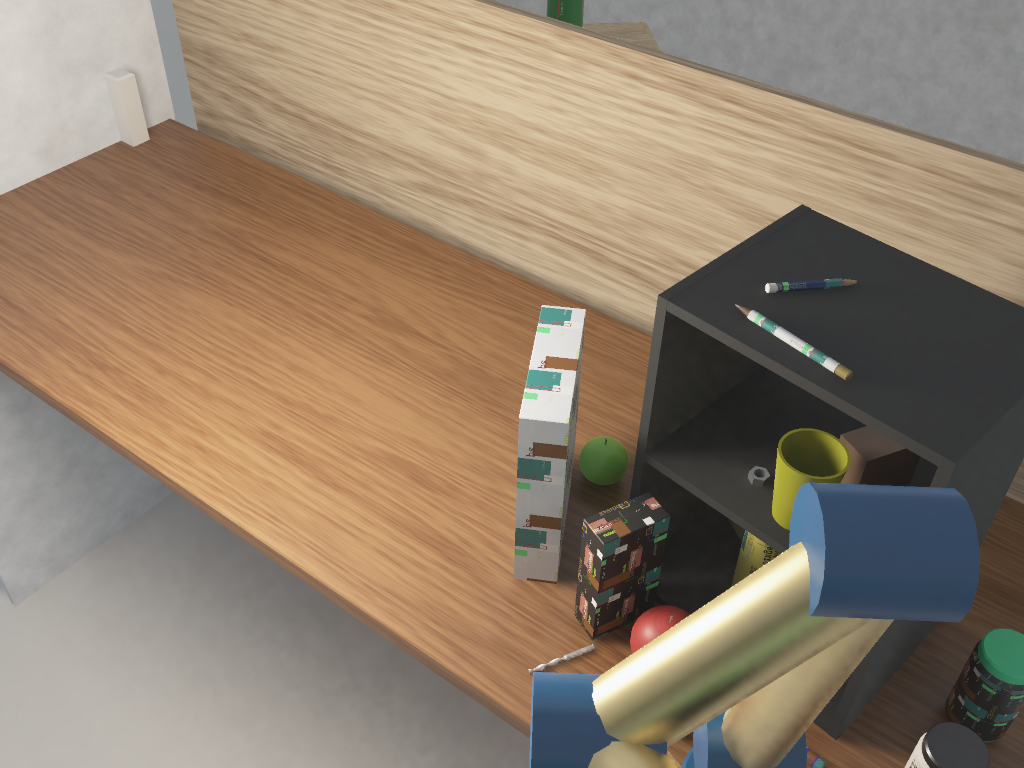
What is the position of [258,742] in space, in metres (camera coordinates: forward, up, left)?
(2.133, -0.739, 0.522)

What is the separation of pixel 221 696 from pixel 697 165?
1503mm

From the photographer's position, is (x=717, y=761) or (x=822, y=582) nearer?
(x=822, y=582)

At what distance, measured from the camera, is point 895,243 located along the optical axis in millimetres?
1384

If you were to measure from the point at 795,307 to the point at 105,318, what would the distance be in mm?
1130

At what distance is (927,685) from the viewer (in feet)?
3.85

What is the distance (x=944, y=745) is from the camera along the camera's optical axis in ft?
3.33

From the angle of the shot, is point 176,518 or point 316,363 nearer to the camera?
point 316,363

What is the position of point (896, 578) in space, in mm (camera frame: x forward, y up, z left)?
(613, -115, -228)

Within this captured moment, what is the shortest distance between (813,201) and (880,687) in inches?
25.55

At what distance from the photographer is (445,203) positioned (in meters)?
1.89

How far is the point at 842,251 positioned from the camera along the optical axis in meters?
1.07

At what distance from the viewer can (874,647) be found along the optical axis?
1.01m

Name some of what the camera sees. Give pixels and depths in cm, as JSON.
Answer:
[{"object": "cup", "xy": [809, 460], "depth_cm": 105.6}, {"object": "pencil", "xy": [808, 285], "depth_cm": 100.9}]

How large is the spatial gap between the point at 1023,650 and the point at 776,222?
1.673 ft

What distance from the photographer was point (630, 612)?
121.5 cm

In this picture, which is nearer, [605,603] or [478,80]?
[605,603]

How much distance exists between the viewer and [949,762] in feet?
3.28
